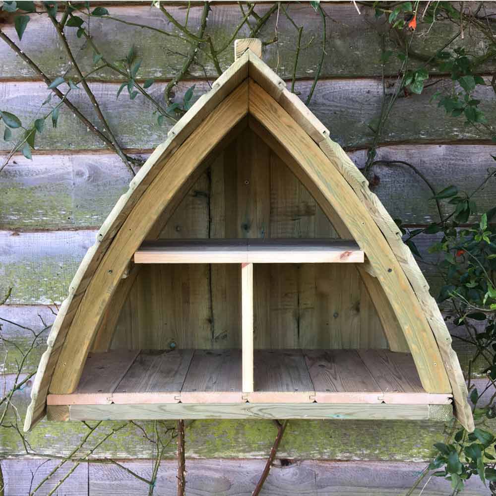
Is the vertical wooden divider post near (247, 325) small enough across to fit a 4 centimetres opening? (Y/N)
Y
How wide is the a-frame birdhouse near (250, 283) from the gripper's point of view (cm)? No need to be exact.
Around 54 centimetres
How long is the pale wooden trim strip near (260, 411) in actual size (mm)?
Around 530 millimetres
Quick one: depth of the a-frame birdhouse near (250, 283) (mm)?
Around 1005 millimetres
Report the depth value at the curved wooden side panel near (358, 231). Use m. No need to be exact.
Around 0.99 metres
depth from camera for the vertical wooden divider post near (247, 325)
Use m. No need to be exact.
Around 1.02 metres
